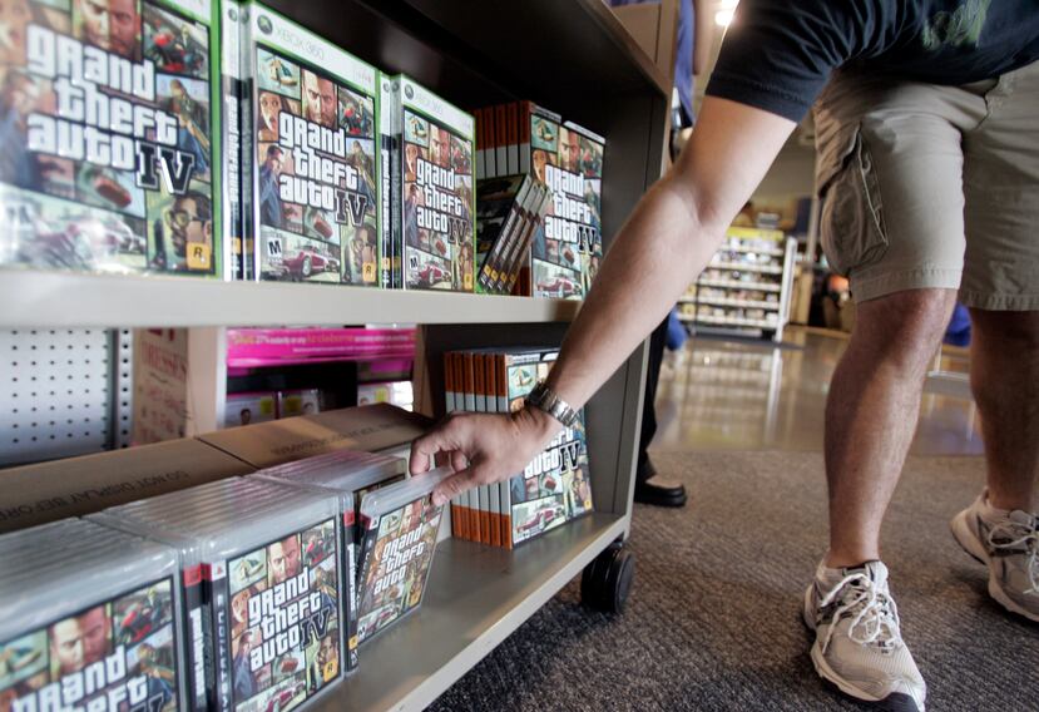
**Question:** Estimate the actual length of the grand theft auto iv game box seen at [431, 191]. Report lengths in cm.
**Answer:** 19.8 centimetres

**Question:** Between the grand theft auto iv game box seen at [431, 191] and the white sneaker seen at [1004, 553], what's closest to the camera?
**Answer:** The grand theft auto iv game box

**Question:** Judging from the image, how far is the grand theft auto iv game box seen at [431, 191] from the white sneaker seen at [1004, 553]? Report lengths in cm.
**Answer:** 93.4 centimetres

